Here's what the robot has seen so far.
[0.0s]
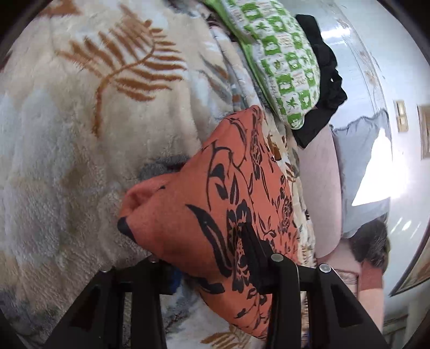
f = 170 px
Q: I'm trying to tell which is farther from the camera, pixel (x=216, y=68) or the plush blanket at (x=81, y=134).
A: Pixel (x=216, y=68)
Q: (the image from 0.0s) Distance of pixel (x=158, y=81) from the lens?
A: 4.4 in
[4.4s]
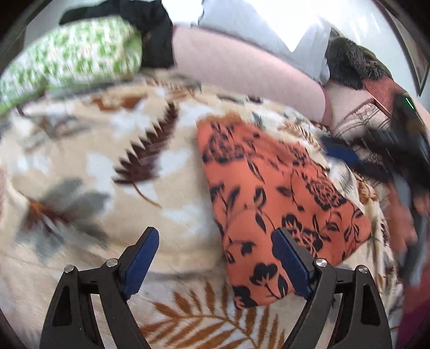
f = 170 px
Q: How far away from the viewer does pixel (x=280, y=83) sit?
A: 17.7 in
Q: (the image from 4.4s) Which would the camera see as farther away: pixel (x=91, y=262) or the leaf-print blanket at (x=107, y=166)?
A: The leaf-print blanket at (x=107, y=166)
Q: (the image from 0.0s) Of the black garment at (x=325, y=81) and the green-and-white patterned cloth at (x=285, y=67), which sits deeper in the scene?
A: The black garment
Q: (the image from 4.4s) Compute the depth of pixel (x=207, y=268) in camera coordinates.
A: 6.0 in
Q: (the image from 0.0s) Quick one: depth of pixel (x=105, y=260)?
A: 2.6 in
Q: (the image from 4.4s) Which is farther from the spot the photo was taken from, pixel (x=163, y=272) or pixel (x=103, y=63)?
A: Pixel (x=103, y=63)
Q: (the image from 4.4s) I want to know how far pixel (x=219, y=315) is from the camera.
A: 4.9 in
